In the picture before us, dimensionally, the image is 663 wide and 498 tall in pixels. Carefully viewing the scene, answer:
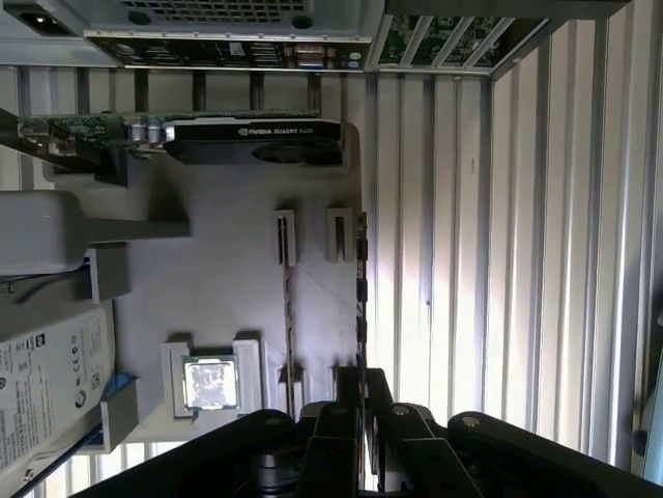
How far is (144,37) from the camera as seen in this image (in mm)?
222

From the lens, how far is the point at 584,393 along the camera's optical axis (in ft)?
0.980

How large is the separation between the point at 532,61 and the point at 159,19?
9.28 inches

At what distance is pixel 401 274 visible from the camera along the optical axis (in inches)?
11.28

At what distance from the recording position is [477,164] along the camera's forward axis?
0.922ft

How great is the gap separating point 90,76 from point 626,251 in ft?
1.287

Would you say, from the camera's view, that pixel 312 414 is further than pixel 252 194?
No

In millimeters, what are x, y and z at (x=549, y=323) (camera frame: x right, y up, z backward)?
(157, -50, -294)

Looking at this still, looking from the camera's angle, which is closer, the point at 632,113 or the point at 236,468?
the point at 236,468

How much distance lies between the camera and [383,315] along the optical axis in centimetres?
28.9

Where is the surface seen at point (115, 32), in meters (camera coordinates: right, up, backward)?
(-0.116, 0.118, -0.217)

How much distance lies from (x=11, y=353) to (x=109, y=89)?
17.7cm

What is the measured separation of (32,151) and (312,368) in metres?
0.206

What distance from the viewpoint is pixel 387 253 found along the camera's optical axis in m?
0.285

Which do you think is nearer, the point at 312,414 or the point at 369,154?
the point at 312,414

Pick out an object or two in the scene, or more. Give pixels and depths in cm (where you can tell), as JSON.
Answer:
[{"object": "ram", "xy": [362, 292]}, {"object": "graphics card", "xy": [250, 140], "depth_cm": 20.4}]

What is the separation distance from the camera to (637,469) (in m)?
0.293

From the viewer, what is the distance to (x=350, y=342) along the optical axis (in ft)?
0.932
